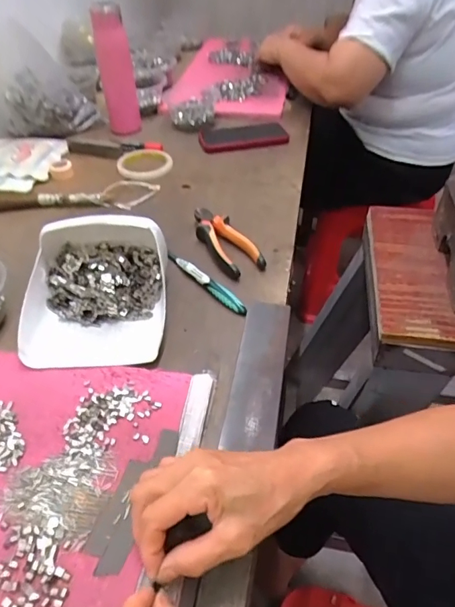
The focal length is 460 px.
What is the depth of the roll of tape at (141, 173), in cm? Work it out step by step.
Edge pixels: (116, 164), (173, 164)
True size parallel to the image plane ≈ 10.1 cm
Apparent size = 173 - 116 = 57 px
Depth = focal length * true size / apparent size = 460 * 10.1 / 57 = 81.5 cm
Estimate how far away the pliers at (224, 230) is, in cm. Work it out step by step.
Edge pixels: (194, 210), (264, 271)
True size parallel to the image plane ≈ 12.7 cm
Apparent size = sqrt((264 - 194)^2 + (271 - 210)^2) = 93 px
Depth = focal length * true size / apparent size = 460 * 12.7 / 93 = 62.8 cm
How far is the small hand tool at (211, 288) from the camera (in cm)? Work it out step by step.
Edge pixels: (169, 252), (245, 315)
True size parallel to the image plane ≈ 12.4 cm
Apparent size = sqrt((245 - 169)^2 + (315 - 252)^2) = 99 px
Depth = focal length * true size / apparent size = 460 * 12.4 / 99 = 57.6 cm
